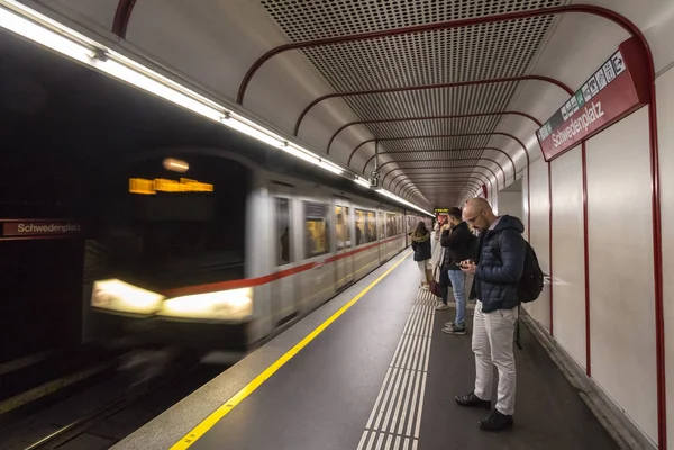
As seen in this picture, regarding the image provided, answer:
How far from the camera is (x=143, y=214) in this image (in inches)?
146

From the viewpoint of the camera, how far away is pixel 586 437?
239 centimetres

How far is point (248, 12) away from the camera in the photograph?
2.90 m

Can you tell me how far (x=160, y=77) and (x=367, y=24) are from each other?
169 cm

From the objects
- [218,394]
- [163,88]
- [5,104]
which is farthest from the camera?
[5,104]

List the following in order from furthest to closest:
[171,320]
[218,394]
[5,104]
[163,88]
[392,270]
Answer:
[392,270], [5,104], [171,320], [218,394], [163,88]

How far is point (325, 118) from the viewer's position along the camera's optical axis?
596cm

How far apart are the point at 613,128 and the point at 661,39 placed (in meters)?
0.72

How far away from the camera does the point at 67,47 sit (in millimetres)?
1752

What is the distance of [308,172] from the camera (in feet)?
17.6

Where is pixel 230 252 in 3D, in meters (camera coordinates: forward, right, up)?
(3.55, -1.12, -0.29)

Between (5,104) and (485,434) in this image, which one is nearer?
(485,434)

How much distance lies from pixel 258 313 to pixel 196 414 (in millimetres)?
1183

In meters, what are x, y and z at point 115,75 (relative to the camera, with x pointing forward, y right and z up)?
(2.10, -1.38, 0.93)

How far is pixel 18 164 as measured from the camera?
4.89 metres

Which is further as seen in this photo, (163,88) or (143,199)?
(143,199)

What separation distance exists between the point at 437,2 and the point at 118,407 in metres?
4.53

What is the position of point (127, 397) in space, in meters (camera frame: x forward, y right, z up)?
(3.49, -2.17, -1.78)

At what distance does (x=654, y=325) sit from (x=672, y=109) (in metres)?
1.27

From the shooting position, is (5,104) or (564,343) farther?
(5,104)

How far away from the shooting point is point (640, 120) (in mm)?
2178

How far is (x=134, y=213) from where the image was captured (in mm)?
3734

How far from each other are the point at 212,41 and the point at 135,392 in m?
3.72
